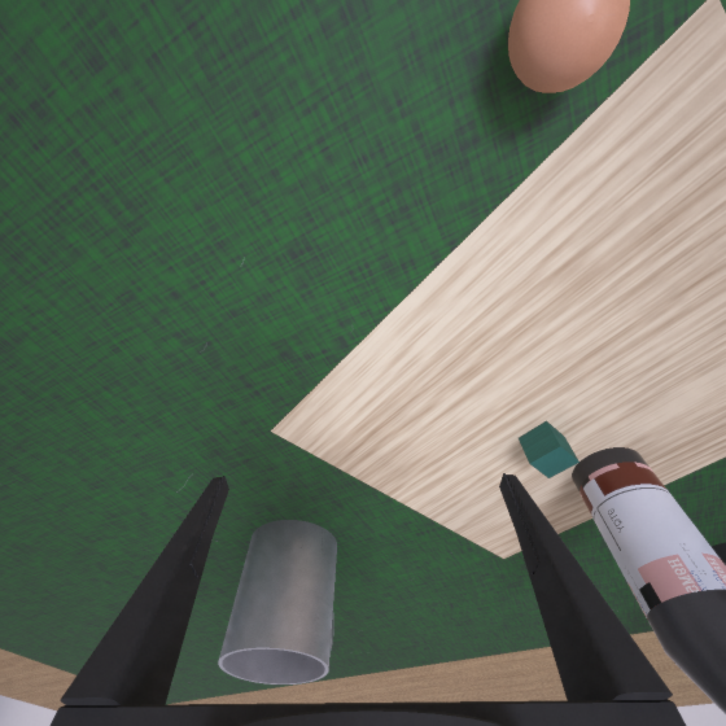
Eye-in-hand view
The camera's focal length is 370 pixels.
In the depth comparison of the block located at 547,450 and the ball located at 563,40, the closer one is the ball.
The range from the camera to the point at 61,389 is 27.1 cm.
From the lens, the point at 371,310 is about 23.1 cm away.
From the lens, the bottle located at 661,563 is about 23.2 cm away.
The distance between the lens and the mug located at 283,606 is 30.4 cm.
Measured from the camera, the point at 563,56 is 13.1 cm away.
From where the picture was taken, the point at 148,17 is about 15.4 cm away.
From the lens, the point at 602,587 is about 44.2 cm away.
